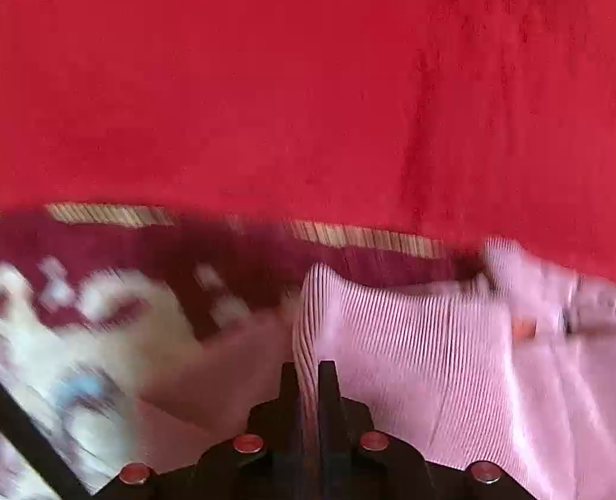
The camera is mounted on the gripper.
the red blanket at <304, 50> to the spot at <10, 380> depth separation	9 centimeters.
the spot at <451, 219> z-depth	26 centimeters.
depth diff the spot at <566, 163> - the spot at <67, 358>	11 centimeters.
the spot at <97, 367> vs the spot at <433, 38> farther	The spot at <433, 38>.
the spot at <549, 26> z distance from camera	21 centimeters.
Distance (the spot at <451, 219>, the spot at <10, 380>)	31 centimeters.
Euclidean the spot at <67, 358>–the red blanket at <304, 50>	24 centimeters.
